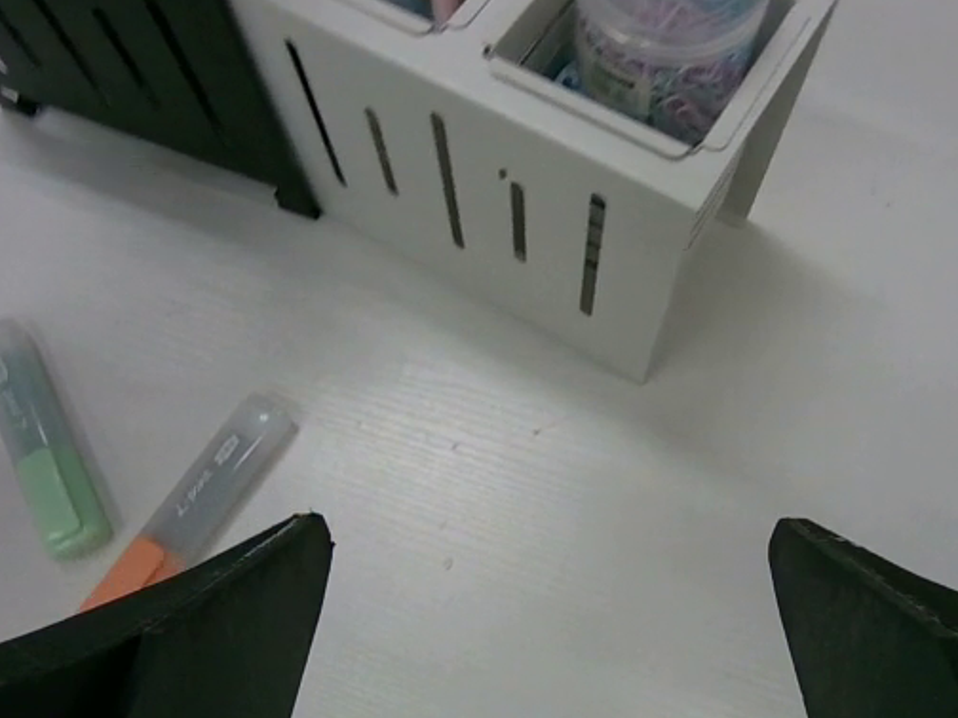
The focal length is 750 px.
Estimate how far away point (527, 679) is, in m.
0.288
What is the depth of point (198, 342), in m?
0.337
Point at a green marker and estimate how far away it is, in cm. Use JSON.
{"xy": [54, 483], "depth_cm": 29.6}
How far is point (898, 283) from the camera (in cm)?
35.5
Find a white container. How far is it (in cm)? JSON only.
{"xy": [561, 211], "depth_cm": 25.4}
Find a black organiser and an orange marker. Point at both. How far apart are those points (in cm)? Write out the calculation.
Black organiser: at (143, 56), depth ≈ 29.4 cm
Orange marker: at (194, 511), depth ≈ 29.9 cm
Difference in the image plane ≈ 18.3 cm
Depth difference = 29.9 - 29.4 = 0.5 cm
Total distance = √(difference in the image plane² + depth difference²) = √(18.3² + 0.5²) = 18.3 cm
